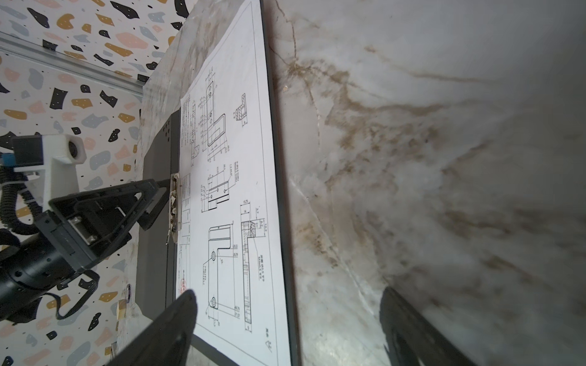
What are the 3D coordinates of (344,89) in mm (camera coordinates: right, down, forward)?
(30, -51, 122)

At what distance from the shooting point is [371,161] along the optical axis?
0.108 metres

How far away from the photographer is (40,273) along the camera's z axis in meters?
0.209

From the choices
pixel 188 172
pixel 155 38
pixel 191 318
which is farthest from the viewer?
pixel 155 38

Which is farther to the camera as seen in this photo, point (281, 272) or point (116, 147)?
point (116, 147)

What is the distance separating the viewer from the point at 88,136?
1.893 feet

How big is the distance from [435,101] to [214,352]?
0.250 meters

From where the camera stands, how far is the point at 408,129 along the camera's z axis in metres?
0.097

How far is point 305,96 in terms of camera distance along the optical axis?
141 millimetres

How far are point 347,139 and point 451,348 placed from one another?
0.291 feet

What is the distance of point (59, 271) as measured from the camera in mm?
219

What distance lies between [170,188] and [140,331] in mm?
291

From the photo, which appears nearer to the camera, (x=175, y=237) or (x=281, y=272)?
(x=281, y=272)

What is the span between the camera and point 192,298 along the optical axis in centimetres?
8.9

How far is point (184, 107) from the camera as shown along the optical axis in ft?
1.054

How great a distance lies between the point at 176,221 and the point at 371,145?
286mm

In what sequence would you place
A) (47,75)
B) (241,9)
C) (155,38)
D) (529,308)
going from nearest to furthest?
1. (529,308)
2. (241,9)
3. (155,38)
4. (47,75)

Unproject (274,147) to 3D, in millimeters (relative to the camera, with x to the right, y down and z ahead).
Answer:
(-14, -25, 158)

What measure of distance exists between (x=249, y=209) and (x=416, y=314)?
0.130 m

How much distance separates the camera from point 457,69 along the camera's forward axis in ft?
0.281

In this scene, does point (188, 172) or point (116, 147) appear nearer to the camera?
point (188, 172)

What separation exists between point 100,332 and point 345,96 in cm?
87.0

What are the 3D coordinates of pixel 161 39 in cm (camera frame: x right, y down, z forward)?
(-29.9, -30.6, 46.6)
